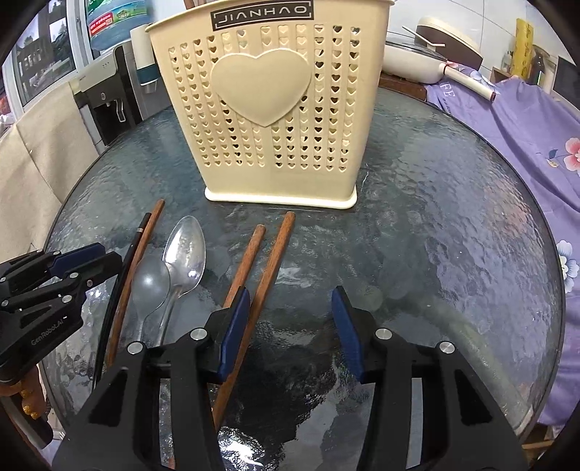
<question>Quick one: the point at (x=298, y=362) nearer the lens than the point at (x=248, y=185)? True or false?</question>
<answer>true</answer>
<question>Checking: how far is the point at (x=339, y=415) from my camera right now?</question>
<answer>The point at (x=339, y=415) is at a depth of 88 millimetres.</answer>
<question>The point at (x=293, y=64) is how far from the camera?</question>
<answer>From the viewpoint of this photo, the point at (x=293, y=64) is 92 millimetres away.</answer>
<question>What's the range from the camera to the point at (x=323, y=69)?</question>
<answer>The estimated depth of the point at (x=323, y=69) from the camera is 93 millimetres.</answer>
<question>I want to know how far the point at (x=162, y=159) is from the camera.</question>
<answer>Along the camera's viewing axis, the point at (x=162, y=159) is 248 millimetres out.</answer>
<question>The point at (x=303, y=227) is how far from the camera?</question>
<answer>The camera is separated from the point at (x=303, y=227) by 167 millimetres.</answer>
